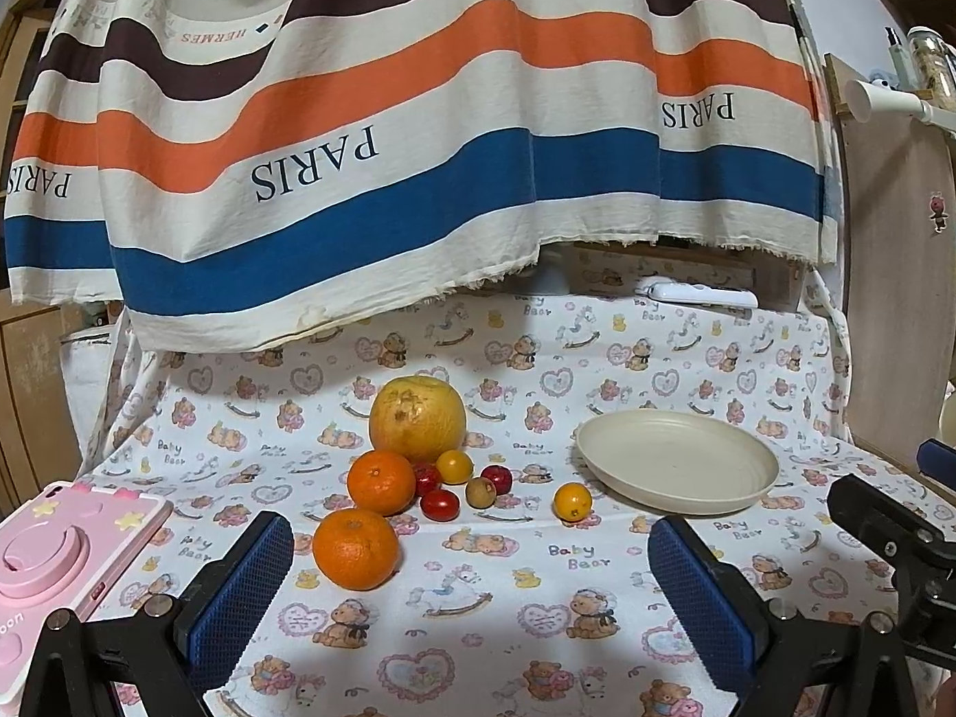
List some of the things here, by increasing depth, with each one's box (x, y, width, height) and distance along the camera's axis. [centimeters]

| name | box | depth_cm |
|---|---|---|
| orange fruit | [311, 508, 89, 83] | 20.9 |
| orange fruit | [553, 482, 40, 41] | 28.3 |
| orange fruit | [346, 451, 70, 65] | 28.7 |
| red cherry tomato | [420, 489, 40, 33] | 28.9 |
| small yellow fruit | [464, 477, 33, 32] | 30.3 |
| red cherry tomato | [413, 463, 29, 35] | 31.9 |
| red cherry tomato | [481, 465, 32, 30] | 32.6 |
| orange fruit | [435, 449, 39, 36] | 33.6 |
| orange fruit | [369, 376, 97, 88] | 34.5 |
| beige plate | [576, 409, 203, 106] | 36.3 |

